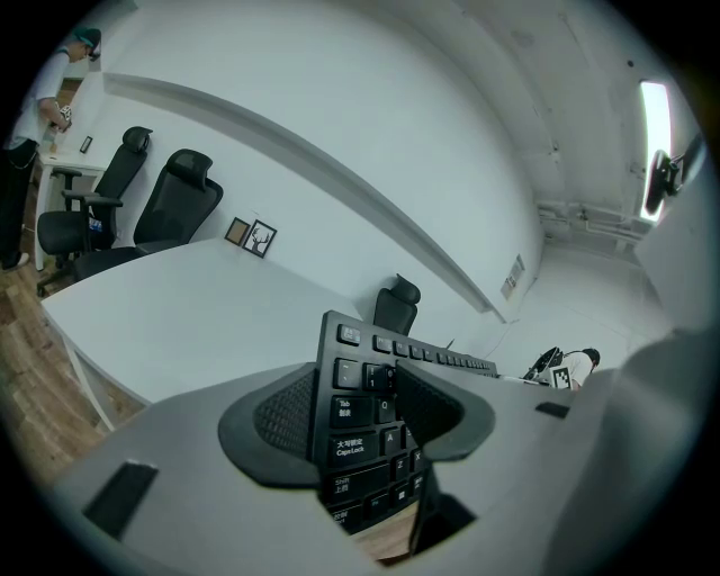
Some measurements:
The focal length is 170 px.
[request] Depth to the keyboard at x=361, y=416, please.
[reply] 3.2 inches
[request] Depth to pixel x=467, y=198, please.
[reply] 34.1 inches
[request] Depth to pixel x=414, y=131, please.
[reply] 25.2 inches
[request] Depth to pixel x=327, y=368, please.
[reply] 3.4 inches
[request] Depth to pixel x=462, y=144, please.
[reply] 27.9 inches
